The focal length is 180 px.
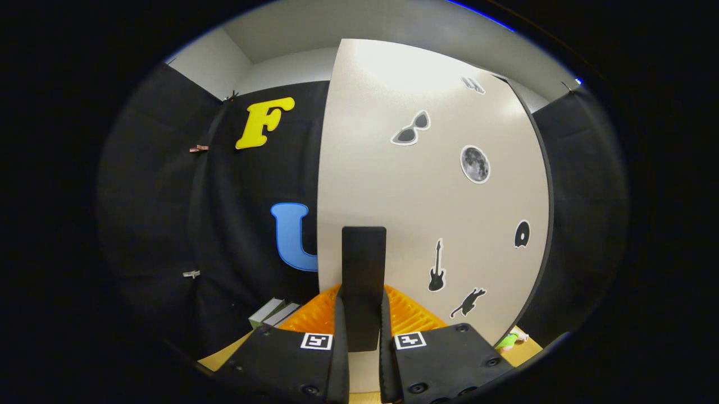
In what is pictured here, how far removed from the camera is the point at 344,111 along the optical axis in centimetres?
15.6

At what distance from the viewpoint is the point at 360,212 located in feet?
0.506

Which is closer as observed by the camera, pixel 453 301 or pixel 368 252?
pixel 368 252

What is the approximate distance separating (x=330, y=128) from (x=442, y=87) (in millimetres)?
153

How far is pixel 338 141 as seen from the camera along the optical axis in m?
0.156

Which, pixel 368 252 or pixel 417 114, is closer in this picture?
pixel 368 252

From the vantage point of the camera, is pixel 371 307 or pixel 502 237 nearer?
pixel 371 307

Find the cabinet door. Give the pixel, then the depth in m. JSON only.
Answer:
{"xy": [427, 213], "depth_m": 0.156}

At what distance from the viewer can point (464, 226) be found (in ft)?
0.514

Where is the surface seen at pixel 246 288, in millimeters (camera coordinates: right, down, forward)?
(-462, 374, 548)

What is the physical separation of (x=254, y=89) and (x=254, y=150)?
56.0 centimetres

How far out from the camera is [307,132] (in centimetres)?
68.1

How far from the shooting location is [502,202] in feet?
0.515

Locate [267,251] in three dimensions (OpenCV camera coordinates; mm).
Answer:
(-371, 202, 630)

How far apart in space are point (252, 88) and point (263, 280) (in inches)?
48.18

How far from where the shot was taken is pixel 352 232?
0.403ft

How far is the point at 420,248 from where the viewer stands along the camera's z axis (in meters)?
0.155

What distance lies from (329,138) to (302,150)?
23.29 inches
